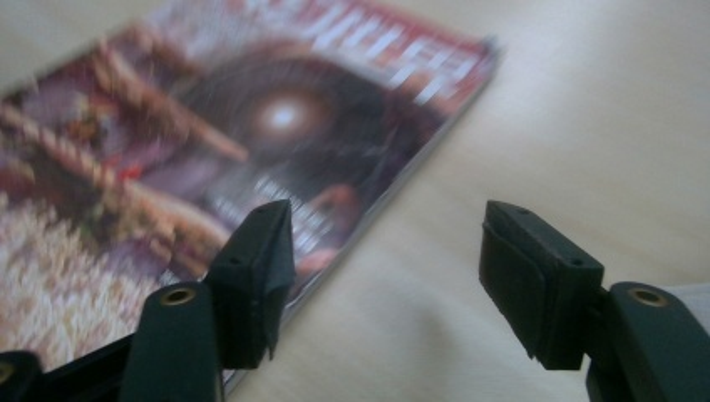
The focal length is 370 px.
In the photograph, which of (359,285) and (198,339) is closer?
(198,339)

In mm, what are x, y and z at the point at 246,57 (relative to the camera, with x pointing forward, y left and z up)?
(193, 57, 76)

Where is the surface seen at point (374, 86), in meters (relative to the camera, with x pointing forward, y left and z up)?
(0.183, -0.010, 0.058)

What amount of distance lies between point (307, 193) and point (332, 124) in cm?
3.9

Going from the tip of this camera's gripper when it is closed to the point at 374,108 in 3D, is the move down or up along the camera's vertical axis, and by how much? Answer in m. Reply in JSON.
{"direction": "up", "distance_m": 0.051}

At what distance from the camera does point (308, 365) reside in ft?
0.412

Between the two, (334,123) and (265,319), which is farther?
(334,123)

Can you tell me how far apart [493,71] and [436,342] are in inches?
5.91

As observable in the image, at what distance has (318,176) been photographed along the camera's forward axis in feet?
0.509

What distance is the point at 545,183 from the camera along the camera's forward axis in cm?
16.5

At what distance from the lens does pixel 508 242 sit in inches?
3.32

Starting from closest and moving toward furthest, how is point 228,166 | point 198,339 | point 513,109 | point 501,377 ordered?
point 198,339, point 501,377, point 228,166, point 513,109

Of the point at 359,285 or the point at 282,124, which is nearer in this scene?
the point at 359,285

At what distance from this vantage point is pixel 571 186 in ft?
0.539

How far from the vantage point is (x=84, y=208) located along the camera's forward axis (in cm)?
14.8

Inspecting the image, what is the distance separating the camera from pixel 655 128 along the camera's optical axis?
0.599 feet

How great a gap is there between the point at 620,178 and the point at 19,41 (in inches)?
13.02

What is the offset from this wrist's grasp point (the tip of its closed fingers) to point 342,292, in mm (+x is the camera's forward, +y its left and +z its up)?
(26, 13, -28)

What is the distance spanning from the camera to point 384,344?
0.425 feet

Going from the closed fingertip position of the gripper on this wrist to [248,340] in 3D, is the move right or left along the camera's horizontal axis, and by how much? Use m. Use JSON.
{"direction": "left", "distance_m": 0.029}

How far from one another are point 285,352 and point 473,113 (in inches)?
5.60

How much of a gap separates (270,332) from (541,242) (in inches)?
2.28

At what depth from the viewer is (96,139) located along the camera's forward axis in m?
0.165

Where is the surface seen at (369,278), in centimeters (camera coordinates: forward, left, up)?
(14.1, -0.6, -3.0)

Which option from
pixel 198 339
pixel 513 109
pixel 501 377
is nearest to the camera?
pixel 198 339

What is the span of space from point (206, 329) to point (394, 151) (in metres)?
0.120

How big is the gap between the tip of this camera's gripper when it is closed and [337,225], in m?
0.035
